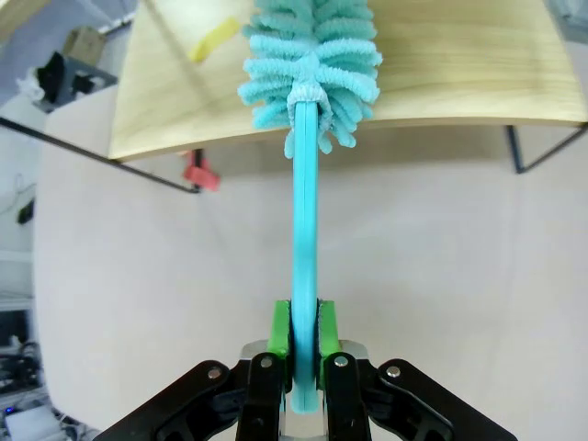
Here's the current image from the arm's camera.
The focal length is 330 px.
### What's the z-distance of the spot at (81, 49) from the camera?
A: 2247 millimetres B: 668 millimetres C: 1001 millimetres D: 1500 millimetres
D: 1500 millimetres

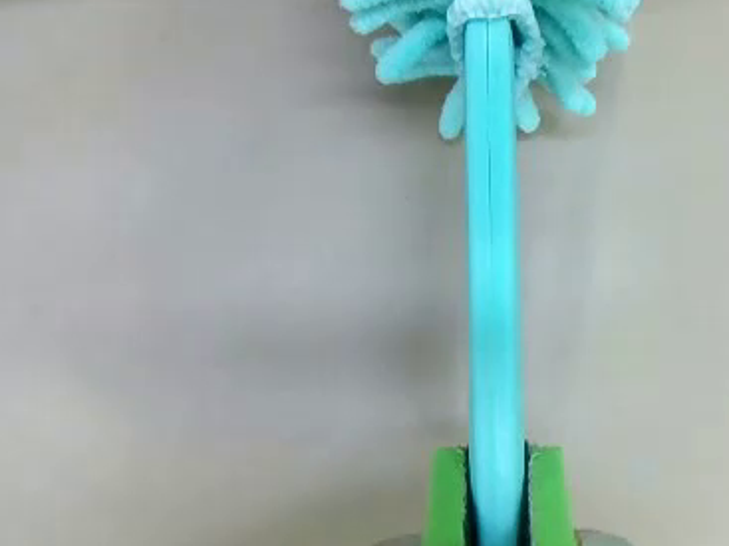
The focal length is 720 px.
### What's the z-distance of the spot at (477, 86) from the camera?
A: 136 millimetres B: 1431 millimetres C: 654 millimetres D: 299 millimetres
A: 136 millimetres

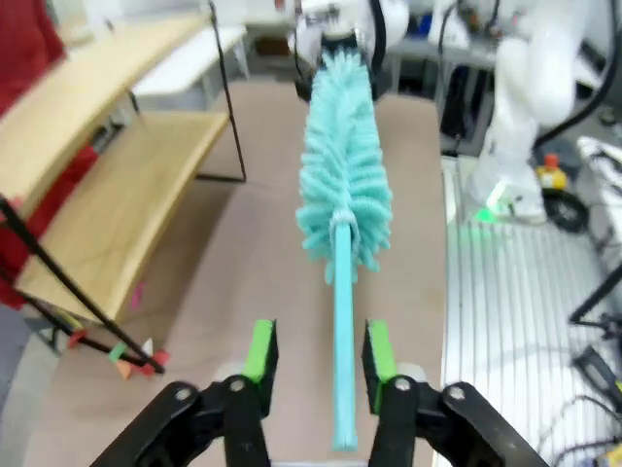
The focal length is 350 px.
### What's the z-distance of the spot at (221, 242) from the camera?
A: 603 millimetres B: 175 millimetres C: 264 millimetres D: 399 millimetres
A: 603 millimetres

